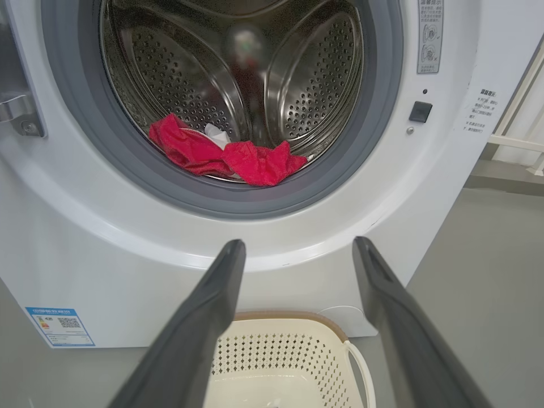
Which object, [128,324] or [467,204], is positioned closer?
[128,324]

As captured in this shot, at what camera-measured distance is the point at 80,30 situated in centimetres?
23.7

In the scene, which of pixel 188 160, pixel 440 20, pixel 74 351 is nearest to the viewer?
pixel 440 20

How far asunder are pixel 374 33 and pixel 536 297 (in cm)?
84.2

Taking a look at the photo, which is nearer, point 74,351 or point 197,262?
point 197,262

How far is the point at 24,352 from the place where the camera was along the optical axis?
48.3cm

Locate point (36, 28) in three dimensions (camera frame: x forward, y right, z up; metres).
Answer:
(0.229, -0.189, 0.141)

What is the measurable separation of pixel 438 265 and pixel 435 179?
524 mm

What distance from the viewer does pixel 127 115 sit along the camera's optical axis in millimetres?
326

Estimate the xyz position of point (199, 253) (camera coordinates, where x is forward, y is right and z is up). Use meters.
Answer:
(0.381, -0.095, -0.066)

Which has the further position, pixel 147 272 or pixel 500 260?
pixel 500 260

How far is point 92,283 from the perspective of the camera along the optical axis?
37.9 centimetres

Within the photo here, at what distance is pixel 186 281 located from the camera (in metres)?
0.388

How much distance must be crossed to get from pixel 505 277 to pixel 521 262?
134 millimetres

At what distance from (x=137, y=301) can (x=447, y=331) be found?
1.965 feet

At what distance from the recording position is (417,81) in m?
0.265

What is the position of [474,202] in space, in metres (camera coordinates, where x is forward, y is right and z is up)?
(1.022, 0.825, 0.004)

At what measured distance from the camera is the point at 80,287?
382 mm

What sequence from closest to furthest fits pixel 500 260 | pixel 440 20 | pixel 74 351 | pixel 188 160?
pixel 440 20 < pixel 188 160 < pixel 74 351 < pixel 500 260

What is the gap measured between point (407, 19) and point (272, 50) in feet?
1.014

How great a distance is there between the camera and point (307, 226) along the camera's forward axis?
369 millimetres

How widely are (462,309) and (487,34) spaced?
612 mm

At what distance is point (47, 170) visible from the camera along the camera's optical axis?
0.301 metres
